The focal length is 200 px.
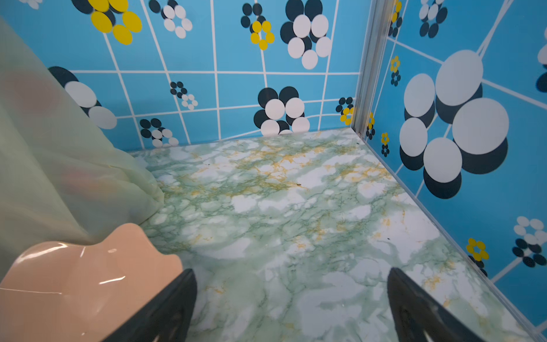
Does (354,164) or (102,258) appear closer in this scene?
(102,258)

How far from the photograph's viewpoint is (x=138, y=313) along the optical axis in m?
0.072

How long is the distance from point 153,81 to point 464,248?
701mm

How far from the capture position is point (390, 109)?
1.476ft

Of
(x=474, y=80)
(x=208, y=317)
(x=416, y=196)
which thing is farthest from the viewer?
(x=416, y=196)

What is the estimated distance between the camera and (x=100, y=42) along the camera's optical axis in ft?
1.425

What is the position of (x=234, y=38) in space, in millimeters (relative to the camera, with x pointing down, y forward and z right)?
(-278, 442, -85)

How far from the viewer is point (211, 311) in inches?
9.49

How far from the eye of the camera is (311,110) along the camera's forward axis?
0.550 metres

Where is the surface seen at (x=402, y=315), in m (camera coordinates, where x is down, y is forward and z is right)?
(0.058, 0.080, 0.055)

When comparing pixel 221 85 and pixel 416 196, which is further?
pixel 221 85

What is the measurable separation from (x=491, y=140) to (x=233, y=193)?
0.413m

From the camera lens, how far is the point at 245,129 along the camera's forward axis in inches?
22.28

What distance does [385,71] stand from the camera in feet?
1.467

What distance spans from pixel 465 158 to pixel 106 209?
53.6cm

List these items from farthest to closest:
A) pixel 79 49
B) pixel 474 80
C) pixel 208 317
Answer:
pixel 79 49
pixel 474 80
pixel 208 317

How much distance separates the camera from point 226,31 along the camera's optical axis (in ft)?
1.421

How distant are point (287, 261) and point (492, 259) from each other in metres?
0.301

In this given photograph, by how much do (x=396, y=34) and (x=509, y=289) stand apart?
0.466 meters

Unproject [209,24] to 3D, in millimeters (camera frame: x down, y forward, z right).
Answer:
(-293, 425, -136)

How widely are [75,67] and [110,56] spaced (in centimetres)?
7.8

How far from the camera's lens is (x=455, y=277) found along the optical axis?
235 millimetres
